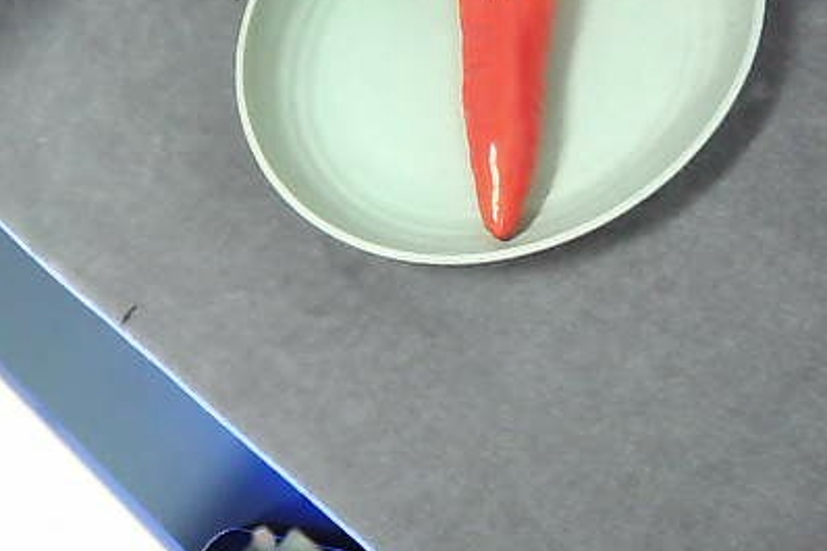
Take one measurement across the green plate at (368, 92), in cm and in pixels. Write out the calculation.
True size ≈ 19.6 cm
Edges: (237, 74), (747, 74)
Size in pixels = 747 - 237 = 510 px
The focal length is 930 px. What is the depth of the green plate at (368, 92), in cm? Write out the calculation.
Depth = focal length * true size / size in pixels = 930 * 19.6 / 510 = 35.7 cm
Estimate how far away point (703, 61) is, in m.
0.340
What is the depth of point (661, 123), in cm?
34.2
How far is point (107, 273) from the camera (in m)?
0.418
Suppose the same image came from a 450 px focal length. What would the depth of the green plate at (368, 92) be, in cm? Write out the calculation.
Depth = focal length * true size / size in pixels = 450 * 19.6 / 510 = 17.3 cm
